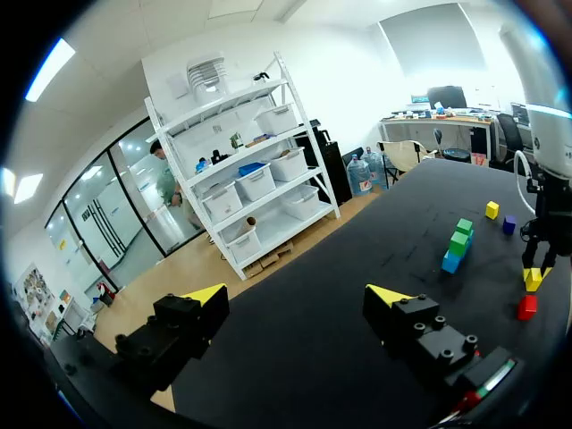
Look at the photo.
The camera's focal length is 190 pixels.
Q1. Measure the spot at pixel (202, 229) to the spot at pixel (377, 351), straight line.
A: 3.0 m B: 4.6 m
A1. A

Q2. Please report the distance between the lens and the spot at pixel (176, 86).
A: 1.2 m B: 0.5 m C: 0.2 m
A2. A

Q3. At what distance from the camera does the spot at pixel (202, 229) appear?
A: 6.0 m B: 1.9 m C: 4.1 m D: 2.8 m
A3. D

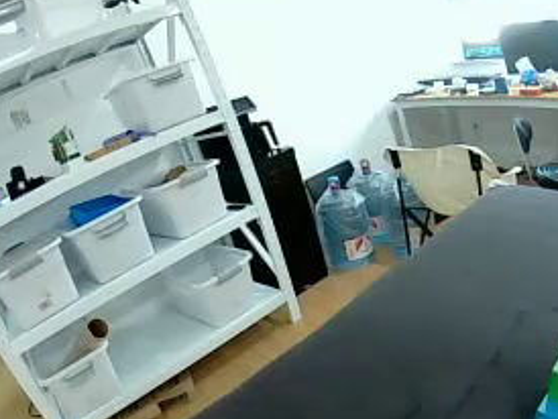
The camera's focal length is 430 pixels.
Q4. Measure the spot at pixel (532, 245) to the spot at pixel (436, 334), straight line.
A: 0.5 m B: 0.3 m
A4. B

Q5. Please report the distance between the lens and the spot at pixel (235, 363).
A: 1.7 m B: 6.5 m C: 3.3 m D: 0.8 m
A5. A

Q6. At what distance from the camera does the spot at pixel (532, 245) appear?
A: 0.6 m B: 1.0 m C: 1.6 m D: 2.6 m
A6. A

